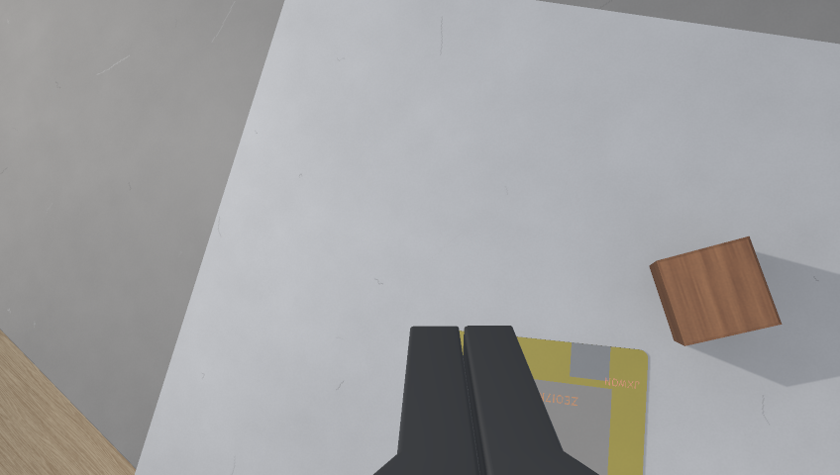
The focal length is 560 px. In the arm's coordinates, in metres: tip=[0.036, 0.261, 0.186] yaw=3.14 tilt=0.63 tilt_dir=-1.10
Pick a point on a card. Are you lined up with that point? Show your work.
Card: pixel (592, 400)
Spot straight below the gripper: (533, 326)
Error right in the image ≈ 0.023 m
Error up in the image ≈ -0.029 m
Image right, in the arm's axes = (cos(yaw), sin(yaw)) = (cos(3.14), sin(3.14)) = (-1.000, 0.002)
Image up, in the arm's axes = (-sin(yaw), cos(yaw)) = (-0.002, -1.000)
Move = error right * image right + error up * image up = 0.023 * (-1.000, 0.002) + (-0.029) * (-0.002, -1.000) = (-0.023, 0.029) m
Goal = tip + move = (0.036, 0.261) + (-0.023, 0.029) = (0.013, 0.290) m
Length of the move = sqrt((-0.023)^2 + 0.029^2) = 0.037 m
Lined up (within 0.02 m)? 0.037 >= 0.02, so no
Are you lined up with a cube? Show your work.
Cube: pixel (714, 292)
Spot straight below the gripper: (533, 326)
Error right in the image ≈ 0.065 m
Error up in the image ≈ 0.013 m
Image right, in the arm's axes = (cos(yaw), sin(yaw)) = (cos(3.14), sin(3.14)) = (-1.000, 0.002)
Image up, in the arm's axes = (-sin(yaw), cos(yaw)) = (-0.002, -1.000)
Move = error right * image right + error up * image up = 0.065 * (-1.000, 0.002) + 0.013 * (-0.002, -1.000) = (-0.065, -0.013) m
Goal = tip + move = (0.036, 0.261) + (-0.065, -0.013) = (-0.029, 0.248) m
Length of the move = sqrt((-0.065)^2 + (-0.013)^2) = 0.066 m
Lined up (within 0.02 m)? 0.066 >= 0.02, so no
